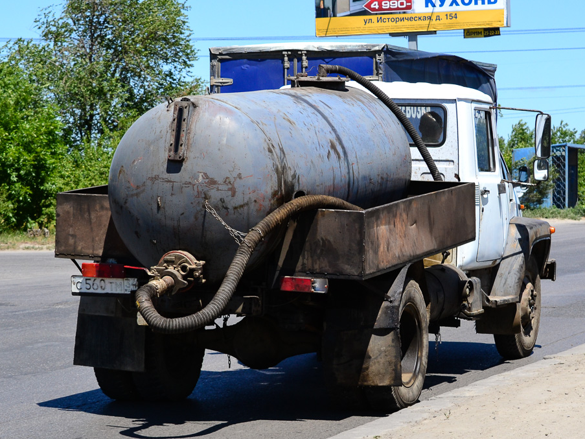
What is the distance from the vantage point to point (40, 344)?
9771 mm

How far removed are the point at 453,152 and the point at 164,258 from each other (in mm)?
3633

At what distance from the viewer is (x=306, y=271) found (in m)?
5.83

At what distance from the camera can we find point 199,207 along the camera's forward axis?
5552mm

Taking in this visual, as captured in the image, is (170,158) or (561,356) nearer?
(170,158)

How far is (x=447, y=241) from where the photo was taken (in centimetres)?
690

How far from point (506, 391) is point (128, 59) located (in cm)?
3078

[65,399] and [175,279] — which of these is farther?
[65,399]

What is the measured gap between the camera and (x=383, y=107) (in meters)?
7.41

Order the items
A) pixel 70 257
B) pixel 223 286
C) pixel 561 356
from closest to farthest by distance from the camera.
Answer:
1. pixel 223 286
2. pixel 70 257
3. pixel 561 356

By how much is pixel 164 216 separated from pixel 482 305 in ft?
12.1

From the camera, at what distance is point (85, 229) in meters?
6.65

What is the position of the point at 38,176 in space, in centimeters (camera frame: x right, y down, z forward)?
(-809, -136, 2844)

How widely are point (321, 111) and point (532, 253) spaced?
13.3ft

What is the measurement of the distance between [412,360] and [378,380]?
769 mm

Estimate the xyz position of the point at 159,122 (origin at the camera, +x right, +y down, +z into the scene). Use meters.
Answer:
(-0.86, -0.63, 5.78)

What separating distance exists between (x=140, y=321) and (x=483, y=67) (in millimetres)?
6490

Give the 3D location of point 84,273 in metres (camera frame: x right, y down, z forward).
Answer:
(-1.49, 0.39, 6.42)

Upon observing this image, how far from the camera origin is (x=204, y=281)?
5.77 metres

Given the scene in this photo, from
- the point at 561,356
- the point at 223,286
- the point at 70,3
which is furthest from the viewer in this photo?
the point at 70,3

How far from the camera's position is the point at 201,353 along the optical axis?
7.27 meters

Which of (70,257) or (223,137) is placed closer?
(223,137)

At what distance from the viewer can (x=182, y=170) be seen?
18.3 ft
